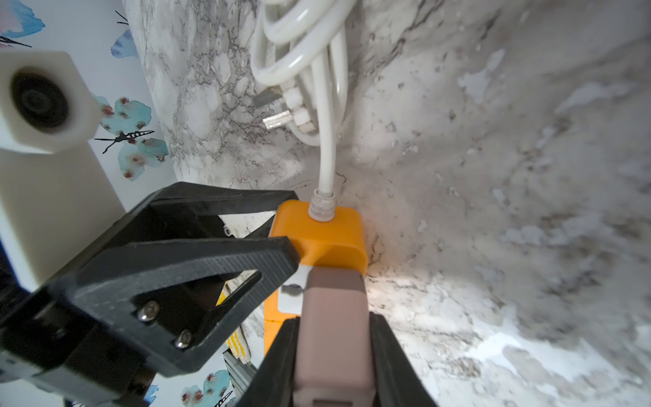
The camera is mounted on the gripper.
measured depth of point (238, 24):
17 centimeters
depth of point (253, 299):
10 centimeters
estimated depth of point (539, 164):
7 centimeters
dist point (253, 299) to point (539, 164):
12 centimeters
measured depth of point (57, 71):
8 centimeters
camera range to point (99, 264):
9 centimeters
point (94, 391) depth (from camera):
9 centimeters
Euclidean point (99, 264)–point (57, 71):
7 centimeters
